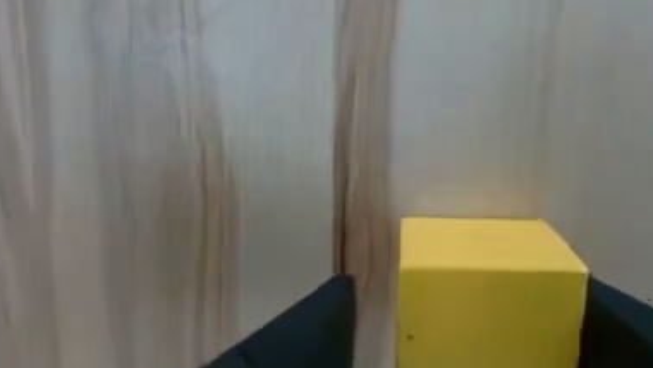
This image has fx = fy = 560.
(1) If I'm looking through this camera, how far away is pixel (205, 9)? Answer in m. Digits only.
Solution: 0.115
(2) Checking: how far is pixel (555, 54) from my camera right now? Answer in m. Digits only.
Solution: 0.108
(3) How far is pixel (562, 16) from where the picture was taken? Answer in m. Digits only.
Solution: 0.106
(4) Which is further off, pixel (176, 81) or pixel (439, 315)?
Solution: pixel (176, 81)
(5) how far pixel (205, 9) from pixel (439, 315)
Answer in m. Digits only.
Solution: 0.074
(6) What is the depth value of pixel (428, 116)? Answer in m. Digits only.
Solution: 0.113
(7) depth of pixel (604, 215)
Answer in m. Digits only.
Solution: 0.112
